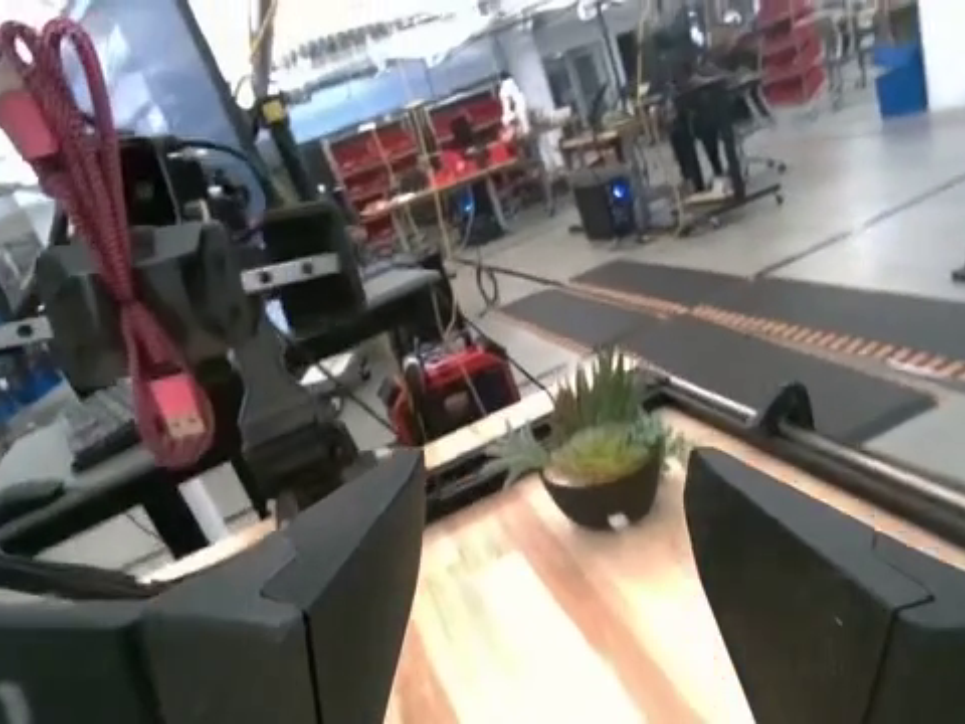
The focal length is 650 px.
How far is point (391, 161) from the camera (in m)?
5.133
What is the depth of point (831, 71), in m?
5.601
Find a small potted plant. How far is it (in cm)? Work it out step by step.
Location: (606, 449)
Edge pixels: (555, 407), (648, 510)
Apparent span = √((648 - 555)² + (510 - 407)²) = 139 px
Physical span ≈ 11.5 cm
Distance = focal length × physical span / apparent span = 650 × 11.5 / 139 = 53.8 cm
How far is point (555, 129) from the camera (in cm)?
532.8
